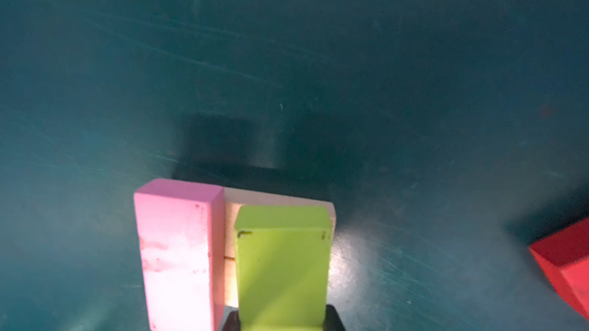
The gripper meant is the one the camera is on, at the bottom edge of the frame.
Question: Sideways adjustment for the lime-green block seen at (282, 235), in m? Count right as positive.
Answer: 0.004

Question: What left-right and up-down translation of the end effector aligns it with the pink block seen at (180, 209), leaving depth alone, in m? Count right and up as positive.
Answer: [-0.030, 0.042]

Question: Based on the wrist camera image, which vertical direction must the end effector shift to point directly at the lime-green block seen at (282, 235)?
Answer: up

